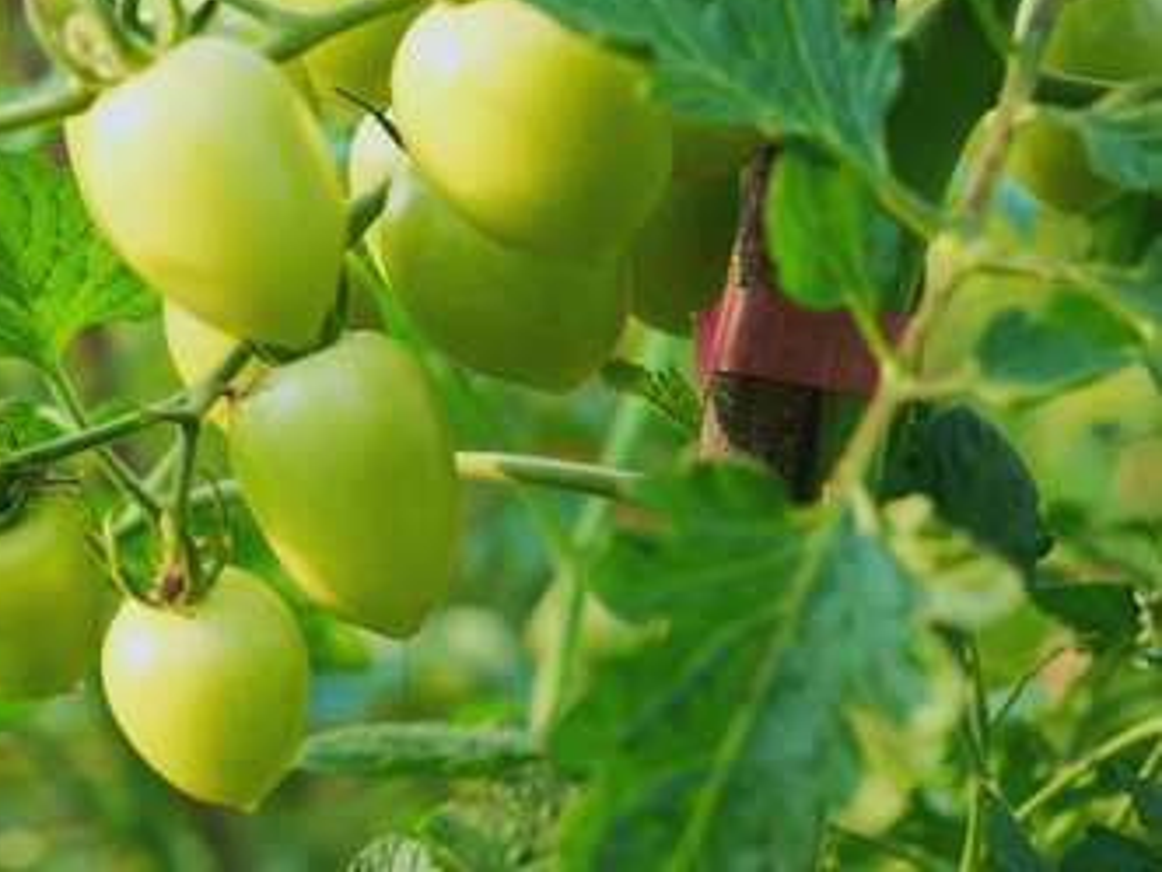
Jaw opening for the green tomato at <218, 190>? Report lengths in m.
roughly 0.046 metres

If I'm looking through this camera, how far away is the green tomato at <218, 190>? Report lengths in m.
roughly 0.914 metres

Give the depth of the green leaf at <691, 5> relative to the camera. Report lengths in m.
roughly 0.888 metres

